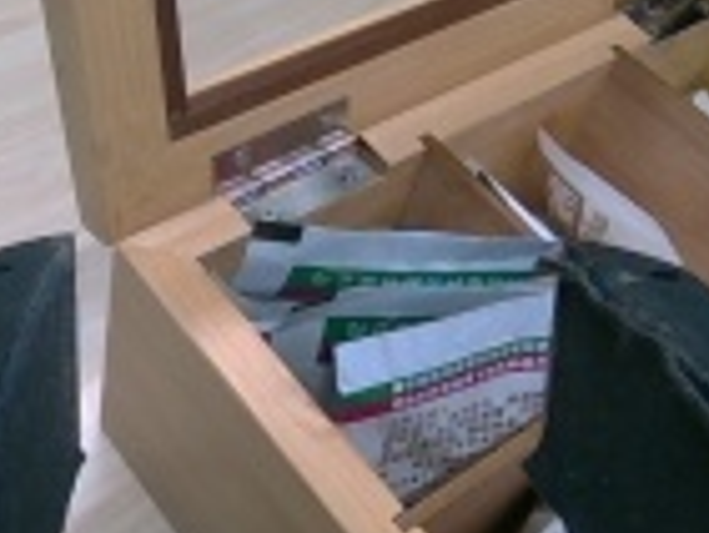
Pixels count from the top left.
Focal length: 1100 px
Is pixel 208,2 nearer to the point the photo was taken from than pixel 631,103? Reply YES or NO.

YES

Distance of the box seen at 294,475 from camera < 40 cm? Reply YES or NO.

YES

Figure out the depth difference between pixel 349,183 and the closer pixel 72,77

4.5 cm

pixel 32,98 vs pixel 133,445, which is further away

pixel 32,98

